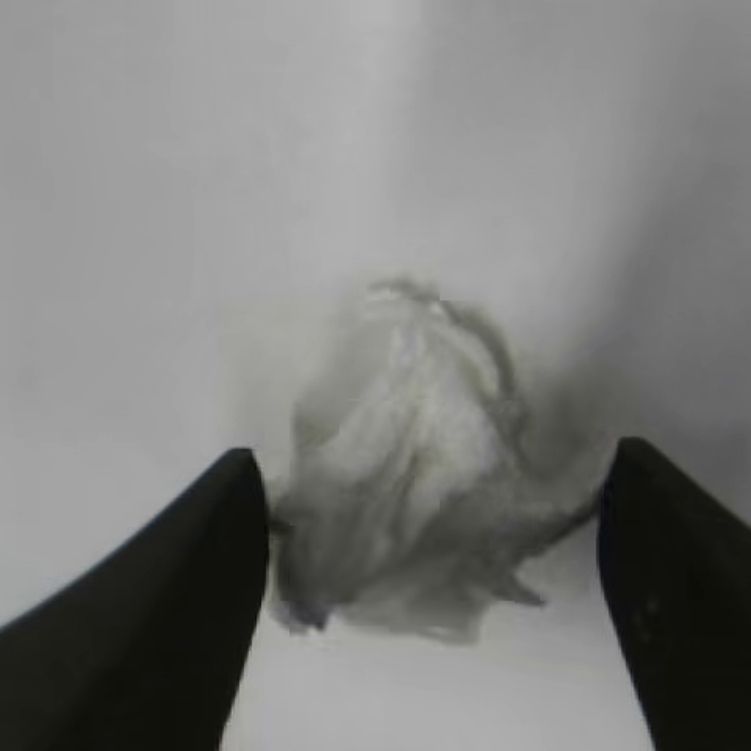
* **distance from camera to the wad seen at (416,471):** 0.12 metres
